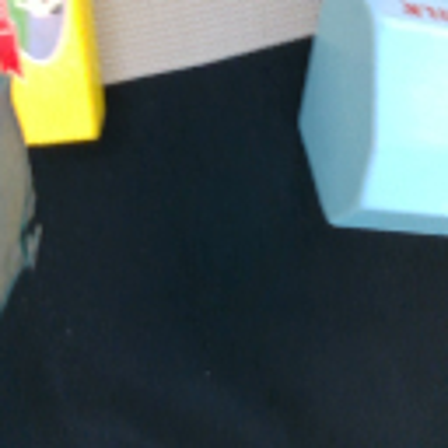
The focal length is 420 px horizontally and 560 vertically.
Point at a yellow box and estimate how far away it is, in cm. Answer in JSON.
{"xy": [61, 96], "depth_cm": 16.3}
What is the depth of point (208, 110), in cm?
18.1
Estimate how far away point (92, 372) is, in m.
0.242
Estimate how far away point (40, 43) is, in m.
0.156
